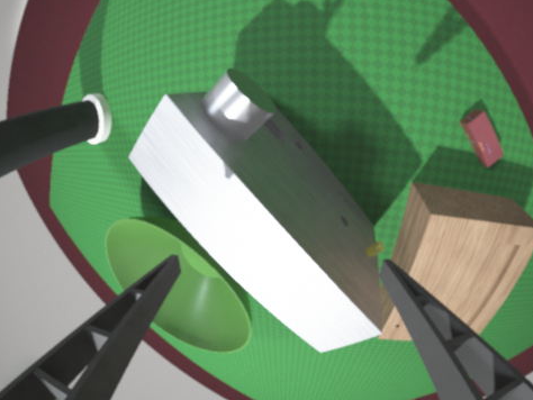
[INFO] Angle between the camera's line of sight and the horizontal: 59 deg
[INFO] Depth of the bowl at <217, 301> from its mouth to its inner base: 104 millimeters
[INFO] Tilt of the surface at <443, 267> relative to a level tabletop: 0 deg
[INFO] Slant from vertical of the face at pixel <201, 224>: 90 deg
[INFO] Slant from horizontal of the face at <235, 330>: 61 deg
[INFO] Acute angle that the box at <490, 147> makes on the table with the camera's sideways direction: 46 deg
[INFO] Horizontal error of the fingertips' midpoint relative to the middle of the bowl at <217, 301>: 246 millimeters
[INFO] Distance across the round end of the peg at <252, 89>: 41 millimeters
